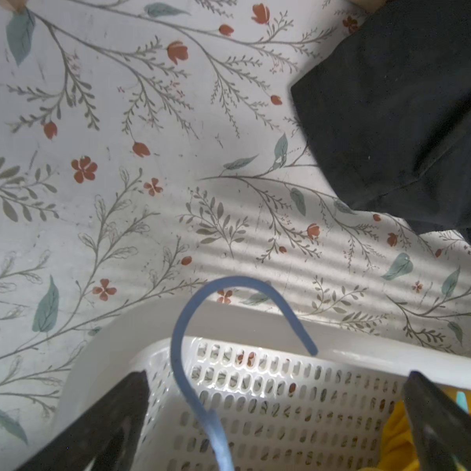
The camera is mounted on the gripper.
The fingertips would draw even with the white basket near x=303, y=409 after a forward move of 69mm.
To center the white basket near x=303, y=409 on the tool axis, the gripper moves 24mm to the right and 126mm down.
